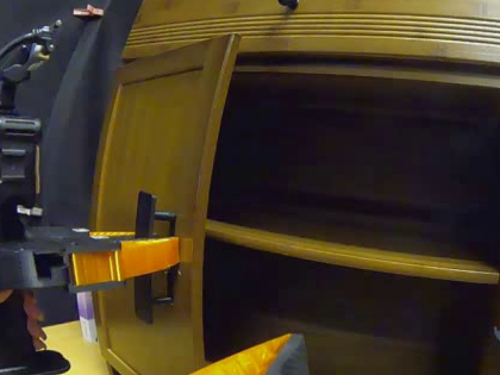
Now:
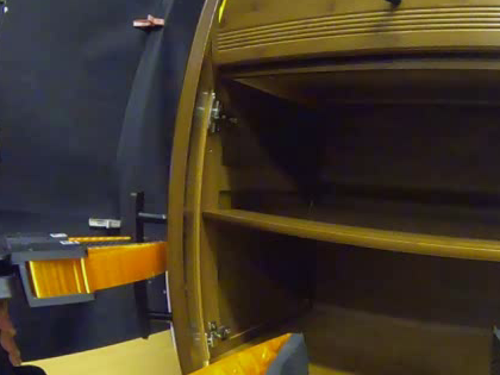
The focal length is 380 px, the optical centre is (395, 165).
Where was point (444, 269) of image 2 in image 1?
[344, 276]
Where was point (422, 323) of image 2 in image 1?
[322, 328]
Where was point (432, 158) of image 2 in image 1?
[336, 165]
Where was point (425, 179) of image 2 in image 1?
[328, 184]
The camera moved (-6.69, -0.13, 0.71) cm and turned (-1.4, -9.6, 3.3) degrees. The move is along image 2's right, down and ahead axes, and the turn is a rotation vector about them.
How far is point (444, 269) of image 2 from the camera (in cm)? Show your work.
In image 1: (344, 276)
Lens distortion: too large to triangulate
Depth ≈ 77.3 cm
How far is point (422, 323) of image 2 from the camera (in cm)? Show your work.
In image 1: (322, 328)
Lens distortion: too large to triangulate
Depth ≈ 76.8 cm
